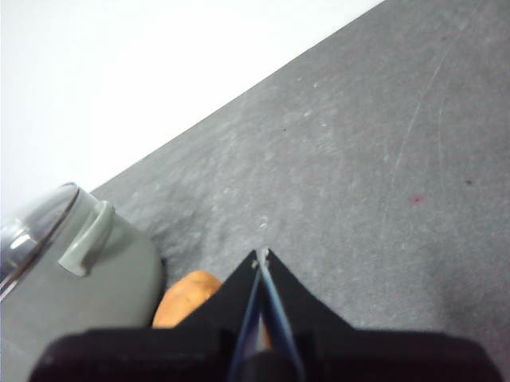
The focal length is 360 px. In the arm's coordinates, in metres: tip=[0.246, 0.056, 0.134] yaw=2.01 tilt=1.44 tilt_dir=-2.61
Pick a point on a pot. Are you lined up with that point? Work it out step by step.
Pot: at (72, 294)
Spot straight below the gripper: below the picture
Gap right in the picture ≈ -0.208 m
Gap up in the picture ≈ 0.114 m
Picture right, in the arm's axes = (cos(yaw), sin(yaw)) = (cos(2.01), sin(2.01)) = (-0.425, 0.905)
Picture up, in the arm's axes = (-sin(yaw), cos(yaw)) = (-0.905, -0.425)
Move = gap right · picture right + gap up · picture up = -0.208 · (-0.425, 0.905) + 0.114 · (-0.905, -0.425) = (-0.015, -0.237) m
New position = tip + move = (0.246, 0.056) + (-0.015, -0.237) = (0.231, -0.181) m
Length of the move = √((-0.015)² + (-0.237)²) = 0.237 m
Lined up (within 0.02 m)? 0.237 ≥ 0.02, so no
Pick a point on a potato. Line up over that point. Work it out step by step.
Potato: at (184, 297)
Spot straight below the gripper: below the picture
Gap right in the picture ≈ -0.103 m
Gap up in the picture ≈ 0.079 m
Picture right, in the arm's axes = (cos(yaw), sin(yaw)) = (cos(2.01), sin(2.01)) = (-0.425, 0.905)
Picture up, in the arm's axes = (-sin(yaw), cos(yaw)) = (-0.905, -0.425)
Move = gap right · picture right + gap up · picture up = -0.103 · (-0.425, 0.905) + 0.079 · (-0.905, -0.425) = (-0.028, -0.127) m
New position = tip + move = (0.246, 0.056) + (-0.028, -0.127) = (0.218, -0.071) m
Length of the move = √((-0.028)² + (-0.127)²) = 0.130 m
Lined up already (within 0.02 m)? 0.130 ≥ 0.02, so no
